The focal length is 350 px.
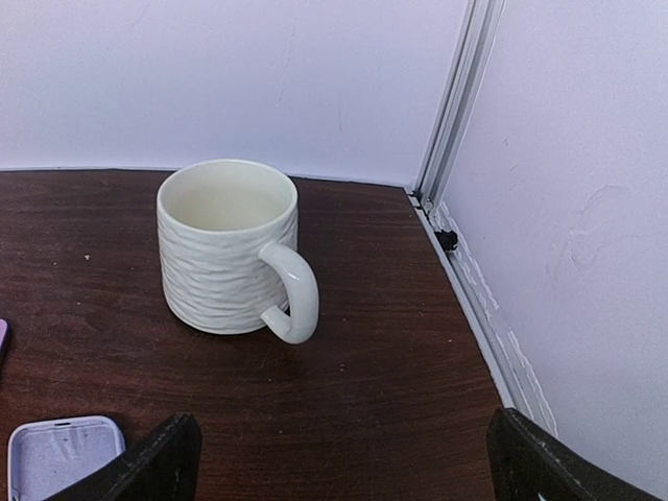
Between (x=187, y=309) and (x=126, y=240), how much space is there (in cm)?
12.4

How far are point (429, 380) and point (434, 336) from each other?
0.138 feet

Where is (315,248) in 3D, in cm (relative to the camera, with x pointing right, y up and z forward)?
(-2.1, -0.1, 32.0)

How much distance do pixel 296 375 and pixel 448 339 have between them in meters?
0.121

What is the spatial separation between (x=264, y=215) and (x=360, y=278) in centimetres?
10.3

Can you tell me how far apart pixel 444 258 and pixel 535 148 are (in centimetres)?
14.4

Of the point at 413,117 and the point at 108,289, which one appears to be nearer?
the point at 108,289

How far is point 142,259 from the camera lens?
0.879 ft

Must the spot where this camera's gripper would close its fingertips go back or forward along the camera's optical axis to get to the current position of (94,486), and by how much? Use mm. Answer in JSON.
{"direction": "back", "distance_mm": 45}

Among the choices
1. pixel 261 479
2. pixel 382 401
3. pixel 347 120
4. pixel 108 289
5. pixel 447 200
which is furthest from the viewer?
pixel 447 200

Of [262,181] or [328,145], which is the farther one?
[328,145]

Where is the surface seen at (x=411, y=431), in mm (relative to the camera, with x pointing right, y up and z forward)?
(45, -114, 196)

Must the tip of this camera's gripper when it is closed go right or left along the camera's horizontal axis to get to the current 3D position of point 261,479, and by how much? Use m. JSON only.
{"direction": "left", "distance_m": 0.043}

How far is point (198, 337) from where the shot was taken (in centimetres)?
22.3

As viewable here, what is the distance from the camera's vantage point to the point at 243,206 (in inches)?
9.59

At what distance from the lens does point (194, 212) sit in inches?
8.95

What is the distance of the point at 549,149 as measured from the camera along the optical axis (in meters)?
0.273

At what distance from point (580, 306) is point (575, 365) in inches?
1.88

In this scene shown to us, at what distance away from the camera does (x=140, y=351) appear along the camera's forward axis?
20.3 centimetres

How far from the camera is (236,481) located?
0.155m

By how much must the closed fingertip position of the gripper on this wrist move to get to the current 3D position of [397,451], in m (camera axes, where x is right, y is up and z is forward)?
(0.033, -0.066, 0.093)

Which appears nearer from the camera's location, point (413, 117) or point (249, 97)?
point (249, 97)

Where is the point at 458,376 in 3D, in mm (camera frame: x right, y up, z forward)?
(87, -93, 235)

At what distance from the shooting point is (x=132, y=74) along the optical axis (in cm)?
33.1

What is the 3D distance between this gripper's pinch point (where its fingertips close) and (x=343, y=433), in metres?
0.112

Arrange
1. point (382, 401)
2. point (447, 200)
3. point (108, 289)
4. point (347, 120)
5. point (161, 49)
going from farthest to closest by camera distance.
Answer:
point (447, 200) → point (347, 120) → point (161, 49) → point (108, 289) → point (382, 401)

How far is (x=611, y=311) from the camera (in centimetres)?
20.0
